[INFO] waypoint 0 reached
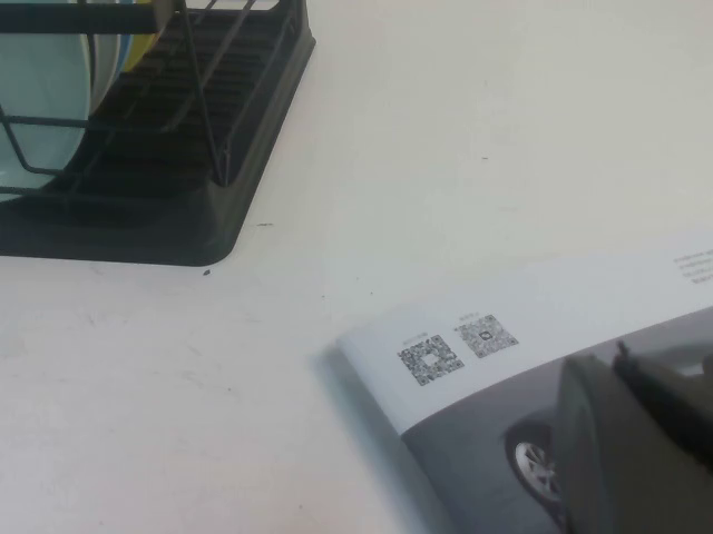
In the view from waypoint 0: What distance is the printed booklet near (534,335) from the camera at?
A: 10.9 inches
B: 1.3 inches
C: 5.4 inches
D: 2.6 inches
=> A
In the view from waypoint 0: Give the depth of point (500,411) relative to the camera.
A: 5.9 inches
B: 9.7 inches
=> B
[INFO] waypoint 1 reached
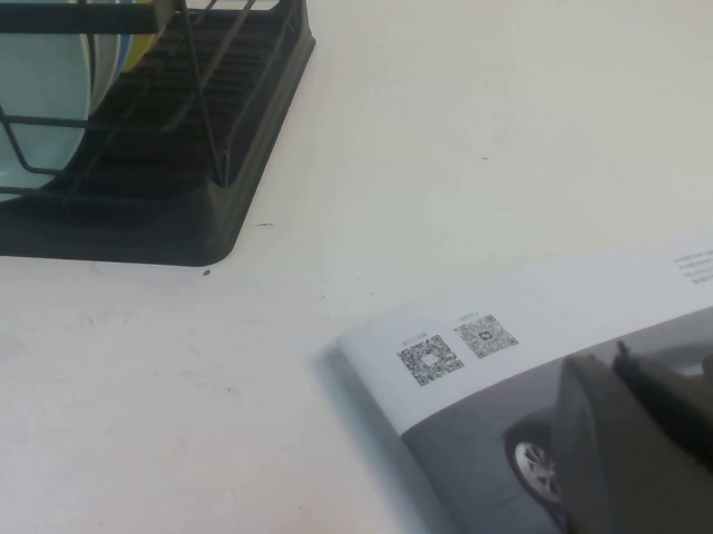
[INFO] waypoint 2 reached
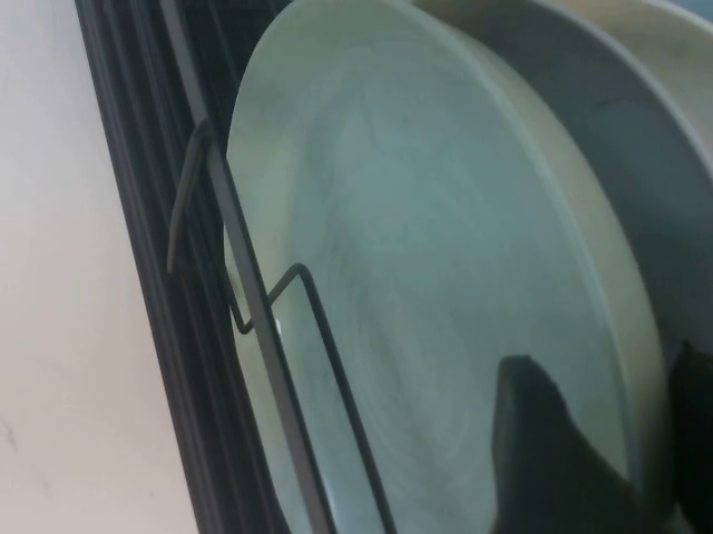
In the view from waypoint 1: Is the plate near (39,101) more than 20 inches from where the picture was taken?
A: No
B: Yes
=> A
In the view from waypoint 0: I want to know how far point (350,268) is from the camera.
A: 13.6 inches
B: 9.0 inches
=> A
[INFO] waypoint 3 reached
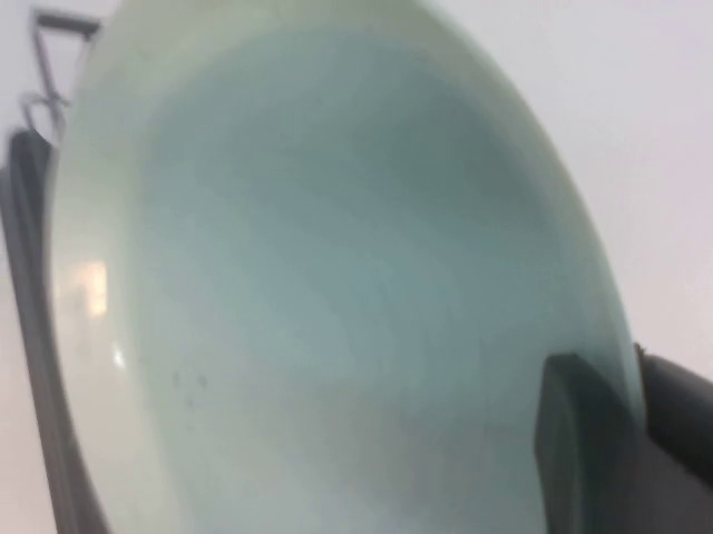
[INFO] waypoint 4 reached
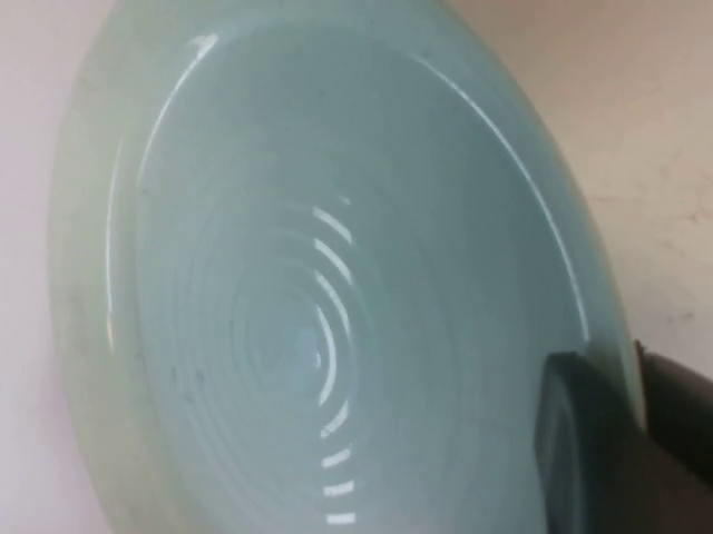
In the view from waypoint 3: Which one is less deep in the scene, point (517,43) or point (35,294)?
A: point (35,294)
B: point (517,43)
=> A
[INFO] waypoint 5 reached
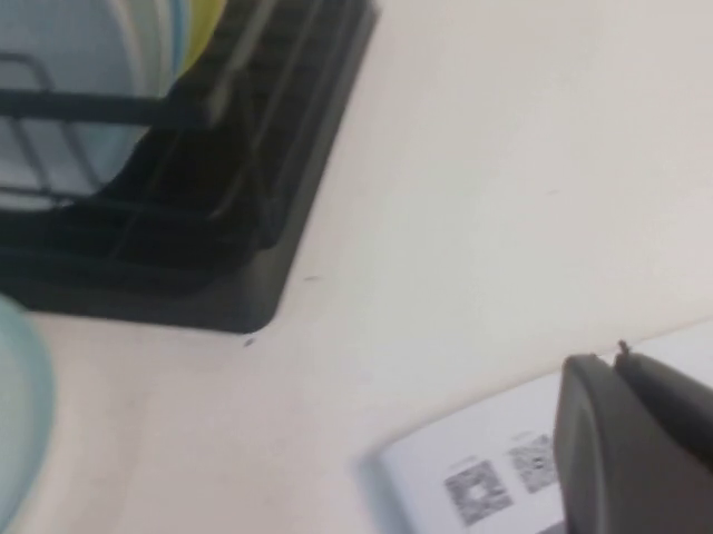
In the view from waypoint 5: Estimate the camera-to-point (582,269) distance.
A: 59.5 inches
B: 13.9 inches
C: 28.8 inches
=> B
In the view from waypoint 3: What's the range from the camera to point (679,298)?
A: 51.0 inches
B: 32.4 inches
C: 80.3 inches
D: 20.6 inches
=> D
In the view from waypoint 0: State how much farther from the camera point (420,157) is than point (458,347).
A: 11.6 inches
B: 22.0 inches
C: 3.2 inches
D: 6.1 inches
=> D
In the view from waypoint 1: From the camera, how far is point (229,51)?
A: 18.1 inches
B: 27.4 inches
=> A
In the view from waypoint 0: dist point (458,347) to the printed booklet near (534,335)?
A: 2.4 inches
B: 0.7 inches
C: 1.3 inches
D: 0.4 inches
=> C
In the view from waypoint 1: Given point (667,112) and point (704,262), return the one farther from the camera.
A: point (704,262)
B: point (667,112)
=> B
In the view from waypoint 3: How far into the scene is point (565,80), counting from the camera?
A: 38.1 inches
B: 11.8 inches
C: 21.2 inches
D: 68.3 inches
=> C
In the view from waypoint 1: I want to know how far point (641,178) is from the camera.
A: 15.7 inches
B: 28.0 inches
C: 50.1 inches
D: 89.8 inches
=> A
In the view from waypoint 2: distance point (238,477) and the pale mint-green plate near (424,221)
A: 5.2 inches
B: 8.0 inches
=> A
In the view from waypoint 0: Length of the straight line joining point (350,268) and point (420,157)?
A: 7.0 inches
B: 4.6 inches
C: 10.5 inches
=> B
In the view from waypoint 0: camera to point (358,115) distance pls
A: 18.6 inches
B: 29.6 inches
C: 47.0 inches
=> A
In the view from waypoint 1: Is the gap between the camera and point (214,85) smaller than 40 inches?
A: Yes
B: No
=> A
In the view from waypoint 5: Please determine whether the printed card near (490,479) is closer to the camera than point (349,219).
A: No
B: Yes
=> B
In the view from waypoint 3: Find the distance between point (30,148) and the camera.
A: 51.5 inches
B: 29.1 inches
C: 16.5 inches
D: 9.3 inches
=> C
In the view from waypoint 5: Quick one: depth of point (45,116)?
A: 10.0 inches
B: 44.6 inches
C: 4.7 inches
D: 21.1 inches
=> A
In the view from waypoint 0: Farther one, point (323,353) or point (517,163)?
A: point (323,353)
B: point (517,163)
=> B
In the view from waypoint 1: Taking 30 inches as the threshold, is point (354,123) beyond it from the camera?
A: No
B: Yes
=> A
